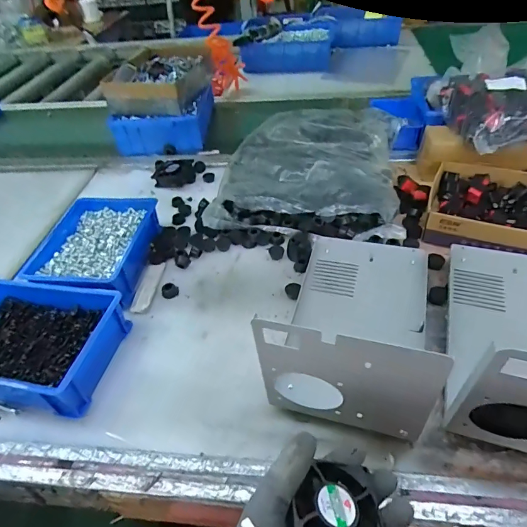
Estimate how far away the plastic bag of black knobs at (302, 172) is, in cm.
74.4
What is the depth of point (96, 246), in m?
0.600
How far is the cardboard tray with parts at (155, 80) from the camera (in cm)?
93.7
